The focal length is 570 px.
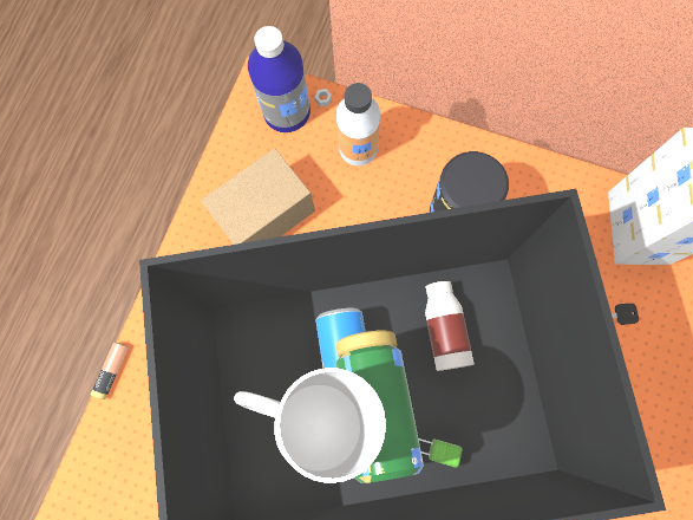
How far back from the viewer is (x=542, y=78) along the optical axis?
1.09 meters

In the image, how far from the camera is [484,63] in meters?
1.11

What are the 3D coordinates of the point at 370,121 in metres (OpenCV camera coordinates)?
(0.027, -0.157, 0.641)

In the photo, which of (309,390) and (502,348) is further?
(502,348)

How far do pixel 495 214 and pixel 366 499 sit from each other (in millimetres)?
352

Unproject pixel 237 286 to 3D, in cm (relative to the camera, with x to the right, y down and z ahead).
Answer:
(-11.7, 2.8, 60.7)

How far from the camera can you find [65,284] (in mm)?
1343

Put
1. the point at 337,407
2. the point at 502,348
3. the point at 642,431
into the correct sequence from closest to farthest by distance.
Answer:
the point at 642,431, the point at 337,407, the point at 502,348

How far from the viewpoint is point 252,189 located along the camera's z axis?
0.66 meters

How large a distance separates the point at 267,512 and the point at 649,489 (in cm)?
39.3

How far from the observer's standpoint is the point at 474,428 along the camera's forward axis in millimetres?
650

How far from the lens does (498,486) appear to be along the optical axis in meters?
0.60

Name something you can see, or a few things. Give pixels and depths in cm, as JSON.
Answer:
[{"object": "jar", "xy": [393, 394], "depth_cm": 53.1}, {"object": "bottle", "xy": [446, 327], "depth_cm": 63.7}, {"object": "plug", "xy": [444, 453], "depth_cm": 61.8}, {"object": "battery", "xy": [109, 370], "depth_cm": 66.2}]

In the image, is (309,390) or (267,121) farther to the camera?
(267,121)

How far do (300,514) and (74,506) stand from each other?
0.26 m

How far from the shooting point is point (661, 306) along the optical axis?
2.237 feet

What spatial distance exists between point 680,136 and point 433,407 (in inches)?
14.98

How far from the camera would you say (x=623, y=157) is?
124.4 centimetres
